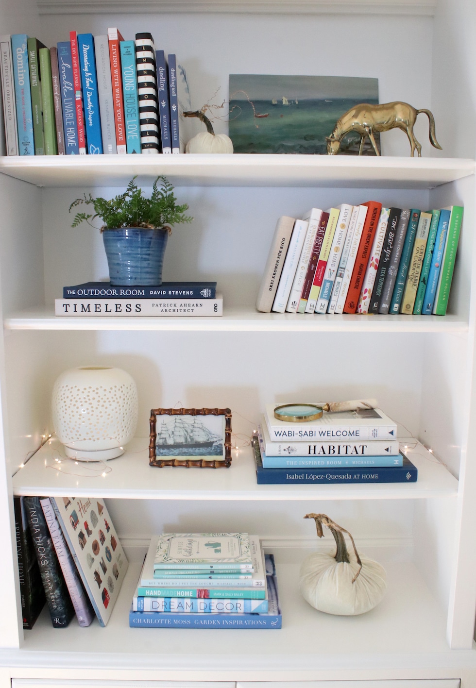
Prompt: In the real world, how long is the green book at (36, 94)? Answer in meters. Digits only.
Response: 0.23

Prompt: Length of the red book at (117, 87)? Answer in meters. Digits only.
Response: 0.24

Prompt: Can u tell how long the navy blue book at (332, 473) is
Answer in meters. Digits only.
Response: 0.32

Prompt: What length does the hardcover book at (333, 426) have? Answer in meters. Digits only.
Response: 0.26

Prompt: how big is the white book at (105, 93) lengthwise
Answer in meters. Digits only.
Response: 0.23

